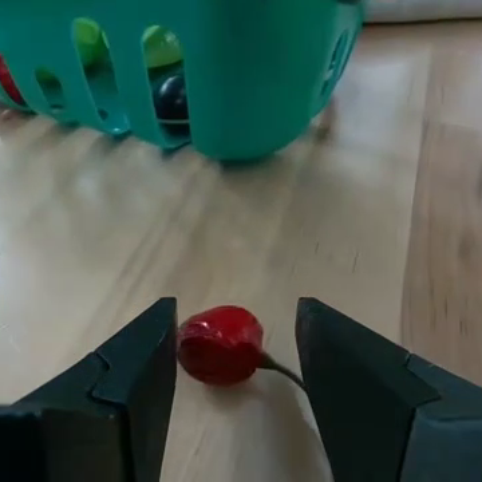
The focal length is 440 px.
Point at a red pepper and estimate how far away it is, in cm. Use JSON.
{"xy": [218, 343], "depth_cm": 10.8}
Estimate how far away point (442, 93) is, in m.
0.216
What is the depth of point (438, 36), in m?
0.261
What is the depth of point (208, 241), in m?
0.153
